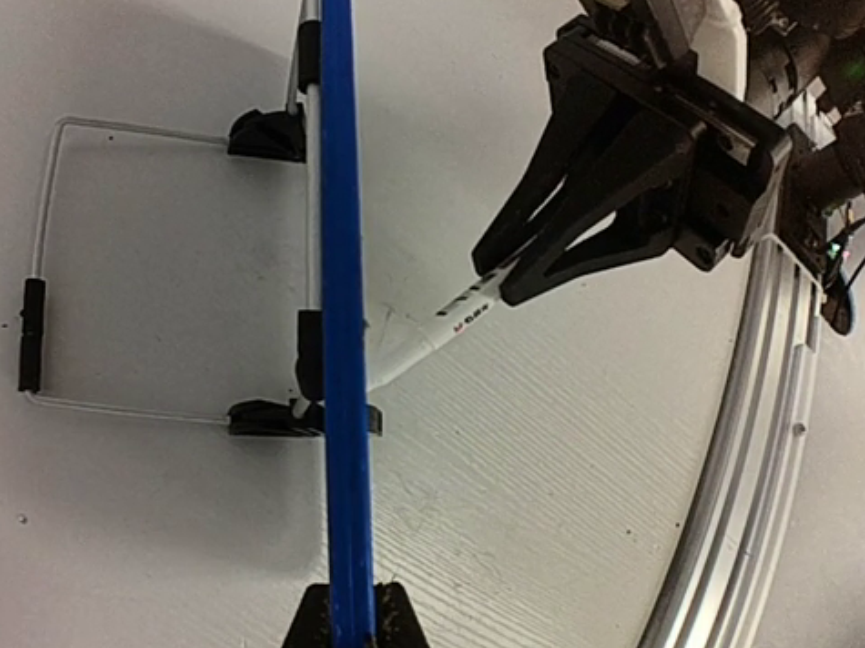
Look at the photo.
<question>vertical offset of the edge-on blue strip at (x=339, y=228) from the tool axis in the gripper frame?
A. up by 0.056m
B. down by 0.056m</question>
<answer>A</answer>
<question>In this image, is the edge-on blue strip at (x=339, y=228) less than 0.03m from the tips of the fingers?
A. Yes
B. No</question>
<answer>B</answer>
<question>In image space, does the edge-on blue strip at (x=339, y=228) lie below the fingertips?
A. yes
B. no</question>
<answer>B</answer>
